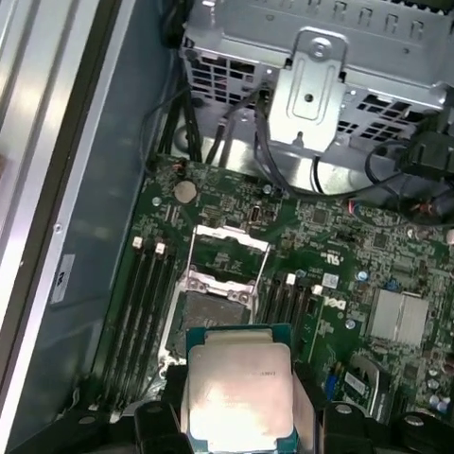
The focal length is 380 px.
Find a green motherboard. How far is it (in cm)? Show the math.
Pixel: (365, 288)
Opposite edges: (118, 276), (448, 359)
Size in pixels = sqrt((448 - 118)^2 + (359 - 276)^2) = 340 px
True size: about 30.0 cm
Depth = focal length * true size / size in pixels = 380 * 30.0 / 340 = 33.5 cm
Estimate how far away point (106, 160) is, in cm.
24.8
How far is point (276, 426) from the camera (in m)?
0.150
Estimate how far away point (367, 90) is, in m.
0.267
